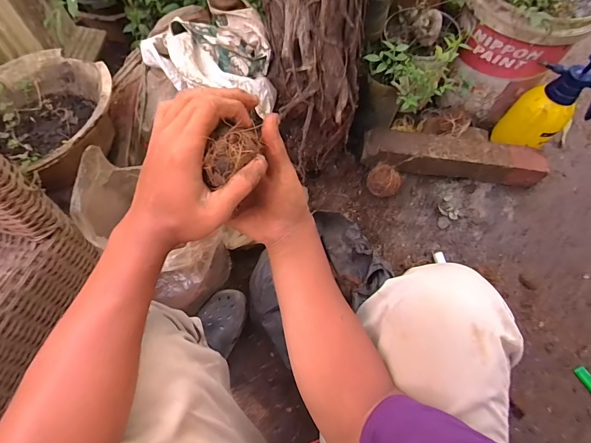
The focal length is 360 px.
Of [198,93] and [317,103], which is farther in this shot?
[317,103]

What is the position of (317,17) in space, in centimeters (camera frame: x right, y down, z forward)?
(3.8, -35.9, 63.9)

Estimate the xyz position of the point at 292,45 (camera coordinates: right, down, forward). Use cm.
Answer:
(-0.7, -32.9, 67.6)

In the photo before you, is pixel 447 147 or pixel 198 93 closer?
pixel 198 93

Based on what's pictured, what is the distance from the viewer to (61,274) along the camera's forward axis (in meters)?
0.526

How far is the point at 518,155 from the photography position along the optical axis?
3.187ft

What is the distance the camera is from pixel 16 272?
1.557 feet

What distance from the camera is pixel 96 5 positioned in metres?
1.086

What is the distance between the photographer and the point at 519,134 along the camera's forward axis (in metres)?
1.010

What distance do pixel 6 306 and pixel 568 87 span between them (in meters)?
1.155

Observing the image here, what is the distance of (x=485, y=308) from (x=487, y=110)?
834 millimetres

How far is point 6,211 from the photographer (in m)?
0.443

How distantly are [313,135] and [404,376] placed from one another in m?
0.592

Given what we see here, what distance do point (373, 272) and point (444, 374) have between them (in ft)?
1.342

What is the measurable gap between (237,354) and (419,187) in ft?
2.108

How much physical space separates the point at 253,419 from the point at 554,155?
1072 mm

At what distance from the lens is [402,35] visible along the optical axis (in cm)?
95.2

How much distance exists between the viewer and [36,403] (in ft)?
0.868

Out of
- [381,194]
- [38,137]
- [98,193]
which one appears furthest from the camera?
[381,194]

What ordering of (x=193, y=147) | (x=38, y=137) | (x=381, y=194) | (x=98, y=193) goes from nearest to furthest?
1. (x=193, y=147)
2. (x=98, y=193)
3. (x=38, y=137)
4. (x=381, y=194)

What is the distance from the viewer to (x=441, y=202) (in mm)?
999

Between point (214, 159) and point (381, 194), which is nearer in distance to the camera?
point (214, 159)

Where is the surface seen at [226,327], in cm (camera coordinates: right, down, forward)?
(-15.0, 22.8, 77.4)
